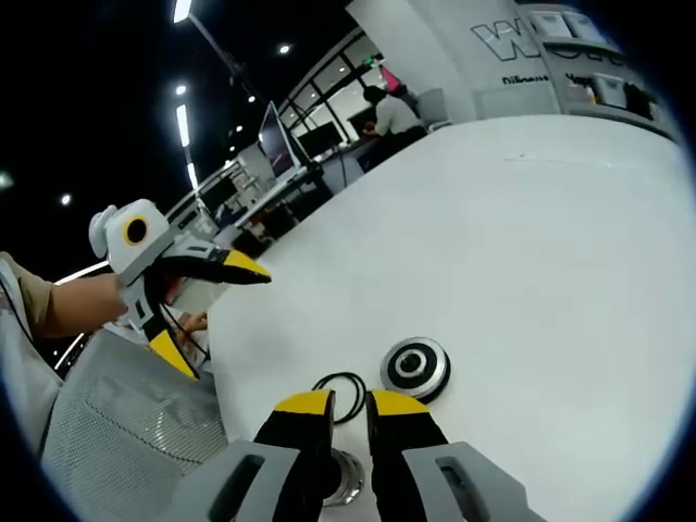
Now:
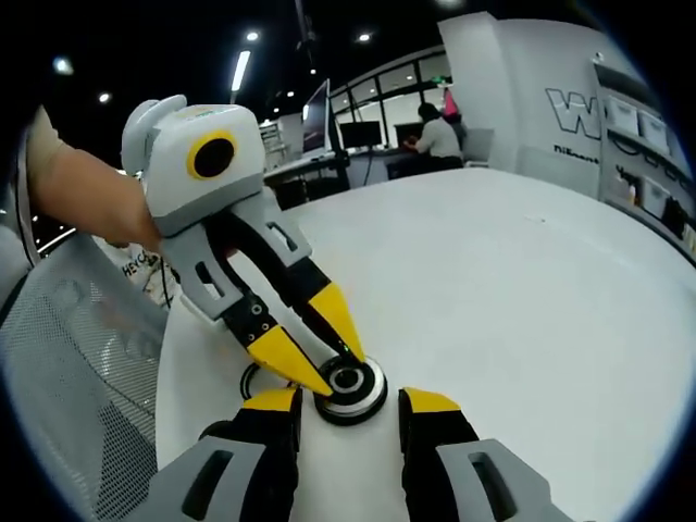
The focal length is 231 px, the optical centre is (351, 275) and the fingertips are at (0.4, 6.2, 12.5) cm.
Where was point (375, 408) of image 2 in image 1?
[442, 385]
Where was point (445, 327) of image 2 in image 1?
[469, 289]
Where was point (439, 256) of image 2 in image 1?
[439, 226]
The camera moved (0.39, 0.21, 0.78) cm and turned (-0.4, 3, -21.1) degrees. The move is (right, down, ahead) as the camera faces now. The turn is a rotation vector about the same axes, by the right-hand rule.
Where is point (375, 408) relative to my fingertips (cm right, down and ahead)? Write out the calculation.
Match in image 1: (442, 385)
Lens distortion: too large to triangulate
Depth ≈ 11.0 cm
Right of the camera ≈ 1.3 cm
Down from the camera ≈ 7.2 cm
Offset = (right, down, depth) − fingertips = (1.3, 7.2, 11.0) − (0.4, 6.2, 12.5) = (0.9, 1.0, -1.5) cm
Between the fingers? maybe
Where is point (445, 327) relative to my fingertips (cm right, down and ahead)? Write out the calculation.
Match in image 1: (469, 289)
Lens distortion: small
Corrected for the turn = (469, 289) rotated by (0.4, -3, 21.1) degrees = (442, 325)
Disparity in x = 442 − 445 = -3 px, too small to triangulate
Depth ≈ 16.7 cm
Right of the camera ≈ 7.4 cm
Down from the camera ≈ 4.1 cm
Offset = (right, down, depth) − fingertips = (7.4, 4.1, 16.7) − (0.4, 6.2, 12.5) = (7.0, -2.1, 4.2) cm
Between the fingers? no
